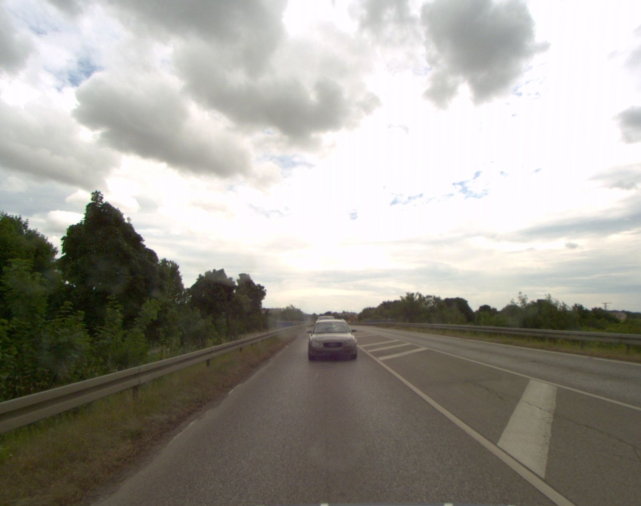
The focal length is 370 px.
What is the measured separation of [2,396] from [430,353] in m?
13.5

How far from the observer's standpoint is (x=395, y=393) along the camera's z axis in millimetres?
7381

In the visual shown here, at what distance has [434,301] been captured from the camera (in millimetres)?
53336

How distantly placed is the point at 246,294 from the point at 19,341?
40221 millimetres

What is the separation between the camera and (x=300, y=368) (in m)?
11.4

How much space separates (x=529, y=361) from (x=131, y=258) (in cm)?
1643

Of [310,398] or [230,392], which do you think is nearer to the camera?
[310,398]

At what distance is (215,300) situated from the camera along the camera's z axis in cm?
3783

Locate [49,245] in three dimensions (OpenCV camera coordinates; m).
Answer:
(-16.26, -0.32, 22.81)

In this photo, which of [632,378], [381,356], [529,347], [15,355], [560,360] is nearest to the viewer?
[15,355]

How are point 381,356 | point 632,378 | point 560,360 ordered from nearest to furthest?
point 632,378
point 560,360
point 381,356

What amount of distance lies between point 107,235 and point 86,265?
1.72 meters

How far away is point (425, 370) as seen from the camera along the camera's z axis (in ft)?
33.6

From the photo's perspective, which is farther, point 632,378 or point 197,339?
point 197,339

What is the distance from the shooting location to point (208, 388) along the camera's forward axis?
753cm

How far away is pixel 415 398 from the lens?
688 cm

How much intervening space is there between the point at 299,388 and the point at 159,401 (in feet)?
10.2

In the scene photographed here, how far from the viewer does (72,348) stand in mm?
7591

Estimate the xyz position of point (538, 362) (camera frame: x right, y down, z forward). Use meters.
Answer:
(7.02, 3.47, 11.20)

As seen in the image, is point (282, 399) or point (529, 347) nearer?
point (282, 399)

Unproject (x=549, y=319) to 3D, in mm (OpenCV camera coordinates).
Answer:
(12989, 3747, 20218)

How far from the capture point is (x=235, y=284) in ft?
130

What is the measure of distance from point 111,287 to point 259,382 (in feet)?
34.9
